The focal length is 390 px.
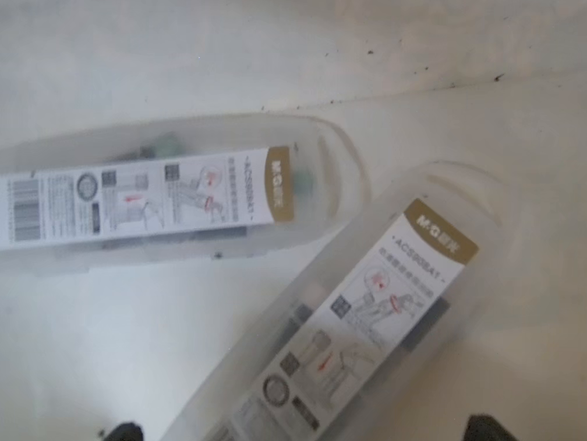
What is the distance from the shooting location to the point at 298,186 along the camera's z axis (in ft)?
0.497

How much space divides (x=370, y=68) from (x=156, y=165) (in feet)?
0.298

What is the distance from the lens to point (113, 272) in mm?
142

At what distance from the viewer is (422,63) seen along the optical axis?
0.520ft

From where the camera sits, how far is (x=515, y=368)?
0.129 m

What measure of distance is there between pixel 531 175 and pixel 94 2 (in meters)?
0.168

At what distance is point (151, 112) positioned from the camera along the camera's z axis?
0.514 ft

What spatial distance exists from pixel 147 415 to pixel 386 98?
5.74 inches

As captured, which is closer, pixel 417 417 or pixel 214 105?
pixel 417 417

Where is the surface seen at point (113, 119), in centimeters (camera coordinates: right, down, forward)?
(-7.1, -3.7, 15.7)

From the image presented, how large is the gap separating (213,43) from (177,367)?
10.9 cm

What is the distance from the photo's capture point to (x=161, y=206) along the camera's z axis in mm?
145

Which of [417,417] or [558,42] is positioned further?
[558,42]

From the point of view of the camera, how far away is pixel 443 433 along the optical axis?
0.127 metres

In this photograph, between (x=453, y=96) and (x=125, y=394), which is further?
(x=453, y=96)

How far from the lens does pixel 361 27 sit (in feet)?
0.486

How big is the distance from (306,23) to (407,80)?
4.8 cm

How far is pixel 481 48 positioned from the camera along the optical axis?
0.511ft

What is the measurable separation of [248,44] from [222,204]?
0.184ft

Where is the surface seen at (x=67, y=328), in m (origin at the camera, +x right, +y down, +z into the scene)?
(-0.080, 0.036, 0.138)

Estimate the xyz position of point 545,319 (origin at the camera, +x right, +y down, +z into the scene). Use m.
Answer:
(0.087, 0.032, 0.132)
